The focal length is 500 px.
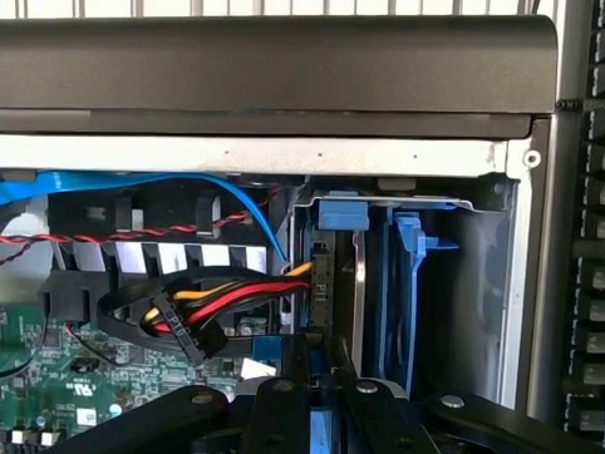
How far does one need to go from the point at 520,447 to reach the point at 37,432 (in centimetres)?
33.2

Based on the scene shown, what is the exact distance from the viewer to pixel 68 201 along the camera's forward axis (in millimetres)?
225

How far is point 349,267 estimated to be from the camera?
0.174 metres

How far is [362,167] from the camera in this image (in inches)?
5.84

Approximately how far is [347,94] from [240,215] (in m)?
0.090

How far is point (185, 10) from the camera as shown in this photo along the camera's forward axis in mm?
314

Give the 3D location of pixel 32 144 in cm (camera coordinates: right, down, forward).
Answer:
(-8.6, -2.6, 15.2)

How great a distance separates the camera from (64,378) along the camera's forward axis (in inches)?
12.90

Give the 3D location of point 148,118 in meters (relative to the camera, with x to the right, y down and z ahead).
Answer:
(-0.047, -0.033, 0.149)

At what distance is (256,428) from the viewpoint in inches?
3.27

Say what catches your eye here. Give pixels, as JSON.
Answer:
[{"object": "flat blue cable", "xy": [124, 183]}, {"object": "disk", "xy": [329, 445]}]

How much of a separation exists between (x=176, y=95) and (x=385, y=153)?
0.065m

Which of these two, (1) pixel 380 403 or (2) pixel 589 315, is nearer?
(1) pixel 380 403

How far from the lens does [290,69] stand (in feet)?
0.472

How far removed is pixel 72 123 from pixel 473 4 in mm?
259

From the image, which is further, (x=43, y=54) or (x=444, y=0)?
(x=444, y=0)

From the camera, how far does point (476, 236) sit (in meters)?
0.187

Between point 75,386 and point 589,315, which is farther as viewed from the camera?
point 75,386
